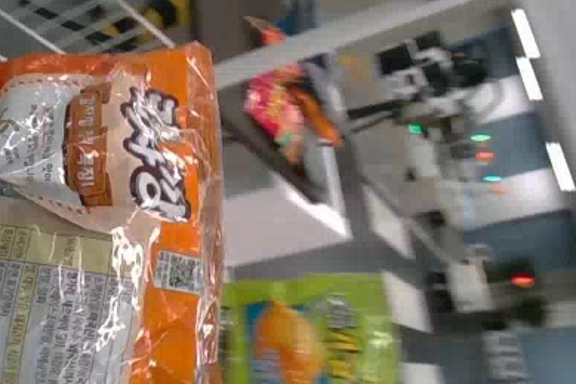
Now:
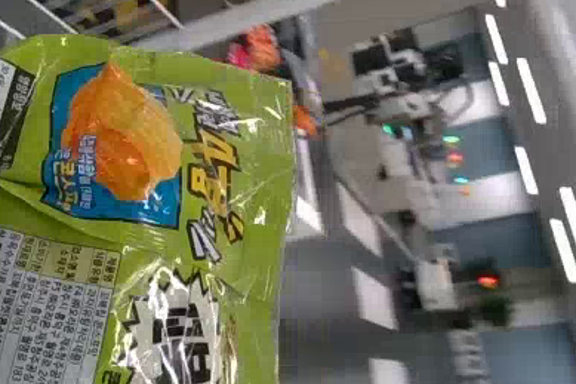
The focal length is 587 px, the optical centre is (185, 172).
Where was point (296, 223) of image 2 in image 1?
[319, 228]
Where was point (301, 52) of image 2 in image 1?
[323, 63]
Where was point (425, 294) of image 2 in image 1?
[458, 295]
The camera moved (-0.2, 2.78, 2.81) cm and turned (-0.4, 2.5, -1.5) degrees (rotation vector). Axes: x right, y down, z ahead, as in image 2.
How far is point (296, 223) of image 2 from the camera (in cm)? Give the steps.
Match in image 1: (319, 228)
Lens distortion: small
Corrected for the turn = (319, 228) rotated by (0.4, -2.5, 1.5) degrees = (291, 227)
Disparity in x = 291 - 296 = -5 px, too small to triangulate
Estimated depth ≈ 220.1 cm
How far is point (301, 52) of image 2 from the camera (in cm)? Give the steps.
Match in image 1: (323, 63)
Lens distortion: small
Corrected for the turn = (323, 63) rotated by (0.4, -2.5, 1.5) degrees = (299, 63)
Disparity in y = 63 - 52 = 11 px
Pixels from centre = 63 - 172 = -109 px
Depth = (focal length * move down - pixels from centre * move ahead) / disparity = (587 * 2.78 - (-109) * 2.81) / 11 = (1631.86 - (-306.29)) / 11 = 1938.15 / 11 = 176.2 cm
